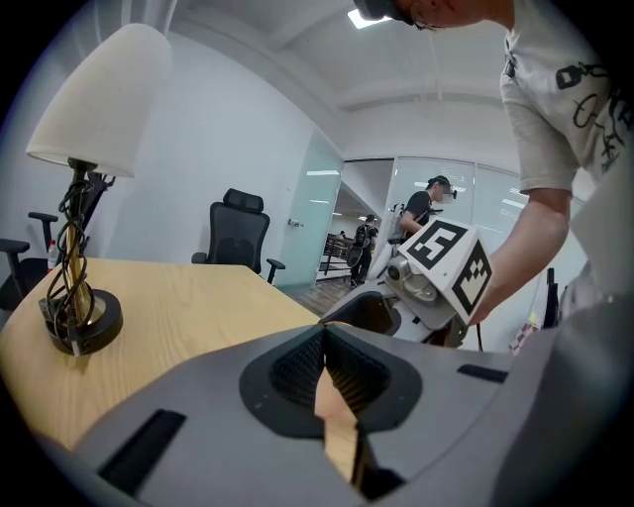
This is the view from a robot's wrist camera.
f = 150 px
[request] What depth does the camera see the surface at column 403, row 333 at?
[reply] Around 11.2 cm.
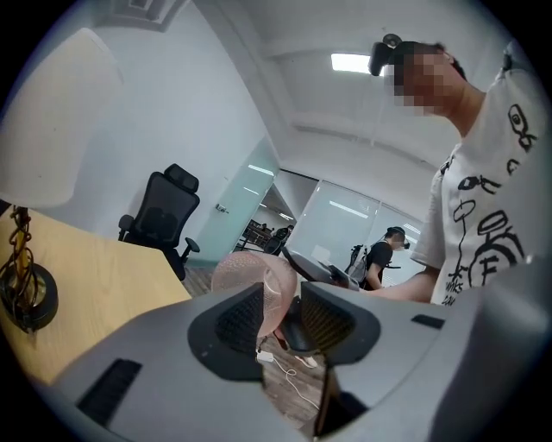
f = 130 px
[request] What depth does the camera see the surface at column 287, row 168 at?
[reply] Around 250.6 cm.
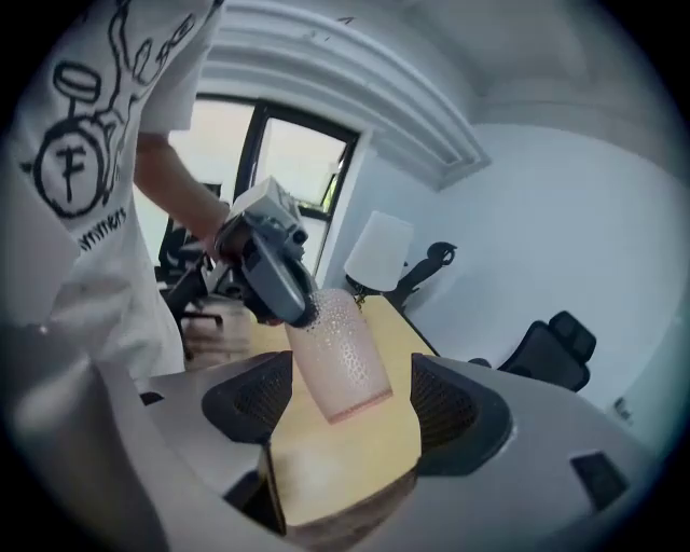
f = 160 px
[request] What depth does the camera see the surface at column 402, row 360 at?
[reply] Around 48.5 cm.
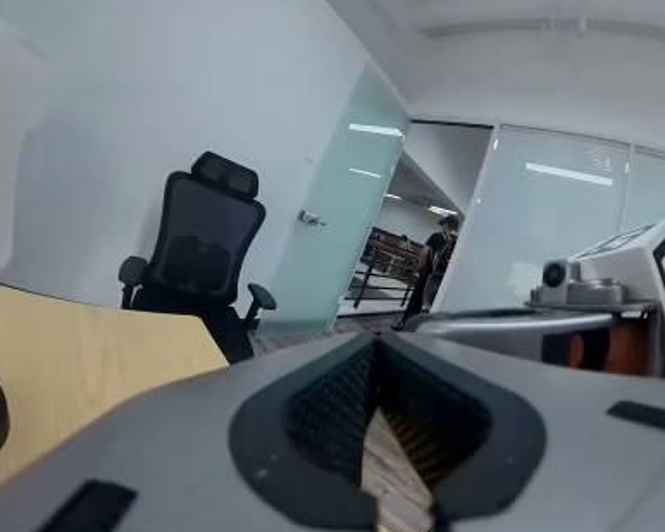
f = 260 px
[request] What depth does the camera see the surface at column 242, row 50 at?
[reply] Around 115.4 cm.
